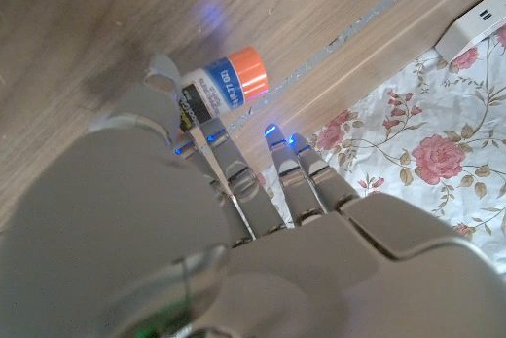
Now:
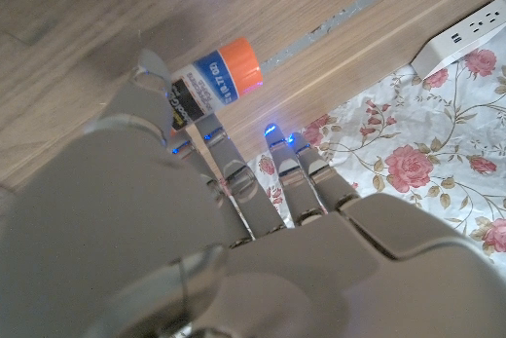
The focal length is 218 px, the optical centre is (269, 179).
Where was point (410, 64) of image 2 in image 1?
[433, 48]
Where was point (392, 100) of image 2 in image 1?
[416, 88]
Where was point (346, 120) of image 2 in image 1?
[368, 114]
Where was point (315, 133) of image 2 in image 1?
[336, 131]
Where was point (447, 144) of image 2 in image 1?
[480, 130]
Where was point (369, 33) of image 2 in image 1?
[387, 31]
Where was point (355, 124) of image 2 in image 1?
[378, 117]
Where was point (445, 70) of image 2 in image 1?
[474, 49]
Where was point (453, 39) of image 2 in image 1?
[482, 16]
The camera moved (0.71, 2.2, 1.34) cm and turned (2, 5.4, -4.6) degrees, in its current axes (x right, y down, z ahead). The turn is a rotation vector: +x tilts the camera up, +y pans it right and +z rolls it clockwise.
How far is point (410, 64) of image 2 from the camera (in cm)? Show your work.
In image 1: (433, 48)
Lens distortion: small, but non-square pixels can throw off triangulation
Depth ~ 46.5 cm
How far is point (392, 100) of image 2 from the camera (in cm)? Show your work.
In image 1: (416, 88)
Lens distortion: small, but non-square pixels can throw off triangulation
Depth ~ 46.1 cm
